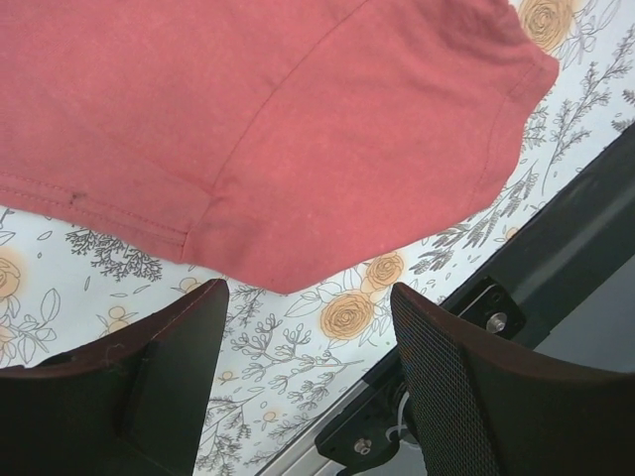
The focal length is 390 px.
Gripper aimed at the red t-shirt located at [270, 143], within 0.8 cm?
no
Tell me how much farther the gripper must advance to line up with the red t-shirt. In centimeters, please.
Ignoring sideways offset, the red t-shirt is ahead of the fingertips along the gripper's axis by 8.8 cm.
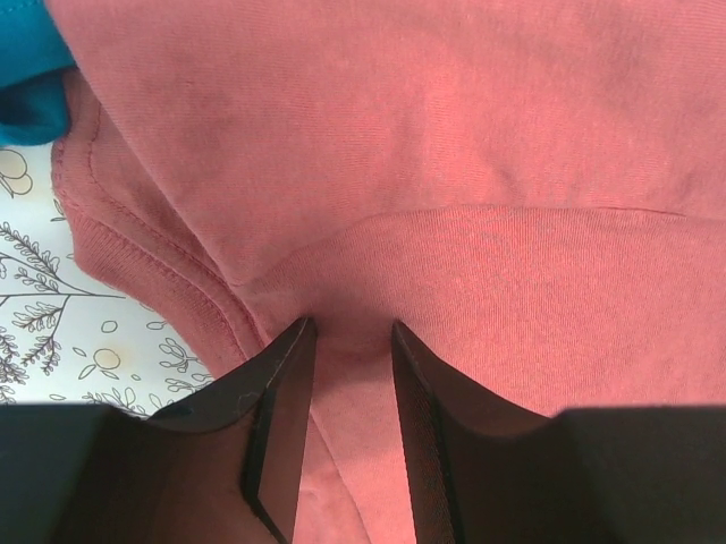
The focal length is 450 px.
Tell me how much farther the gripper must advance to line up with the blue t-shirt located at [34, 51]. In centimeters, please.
Ignoring sideways offset, the blue t-shirt is ahead of the fingertips along the gripper's axis by 2.5 cm.
